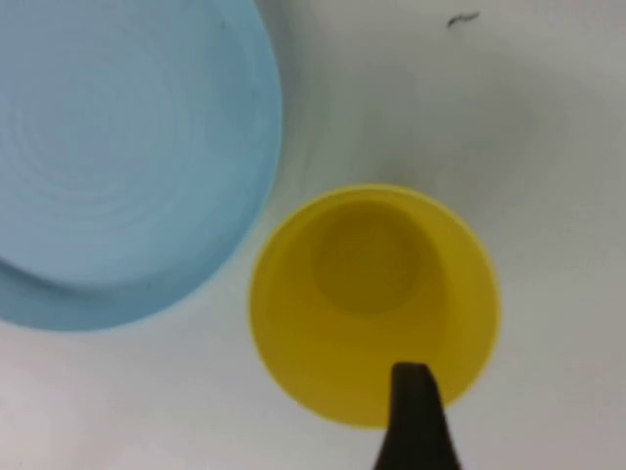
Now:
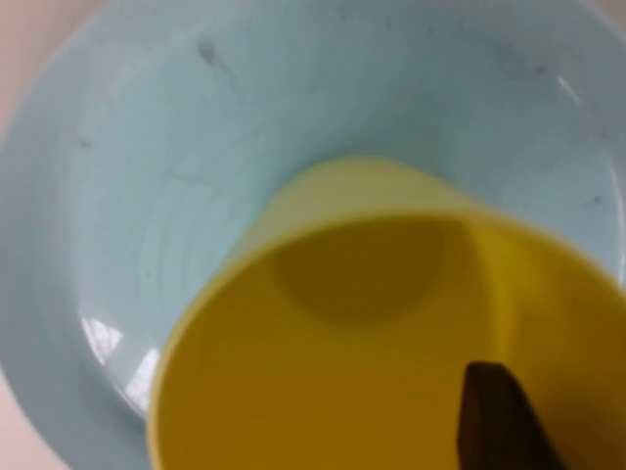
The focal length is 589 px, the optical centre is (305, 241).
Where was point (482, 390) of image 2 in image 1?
on the gripper
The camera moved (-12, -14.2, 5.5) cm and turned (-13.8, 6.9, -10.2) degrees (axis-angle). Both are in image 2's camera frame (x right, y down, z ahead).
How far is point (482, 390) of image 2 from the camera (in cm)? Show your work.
Same point in image 1: it moves with the camera, so can't triangulate
Depth ≈ 10.1 cm
